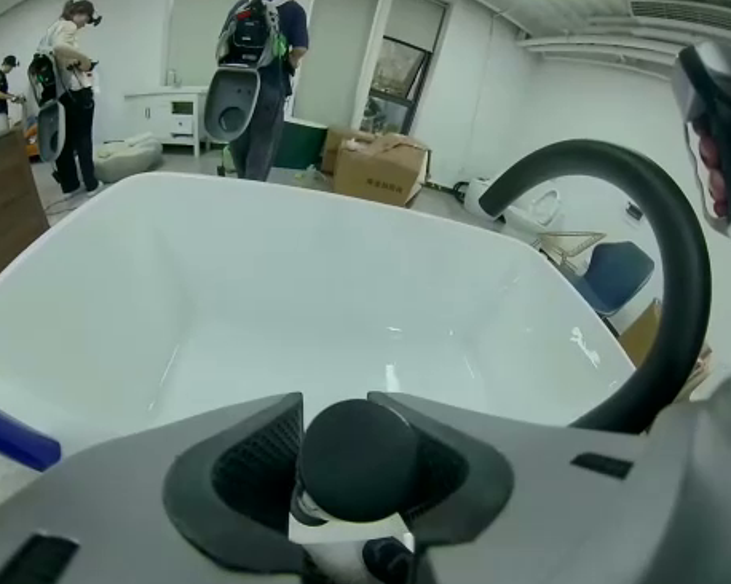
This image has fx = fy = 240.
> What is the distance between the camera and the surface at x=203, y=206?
The distance between the lens and the surface at x=203, y=206 is 58.1cm.
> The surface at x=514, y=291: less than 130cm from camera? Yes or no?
Yes
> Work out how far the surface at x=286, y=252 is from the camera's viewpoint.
From the lens, the surface at x=286, y=252 is about 71.3cm away.
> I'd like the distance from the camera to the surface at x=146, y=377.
From the viewpoint of this photo, the surface at x=146, y=377 is 49.8cm away.
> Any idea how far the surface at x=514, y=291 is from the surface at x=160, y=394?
Taking depth into account, the surface at x=514, y=291 and the surface at x=160, y=394 are 129.5cm apart.
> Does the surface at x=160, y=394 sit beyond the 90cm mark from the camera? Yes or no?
No
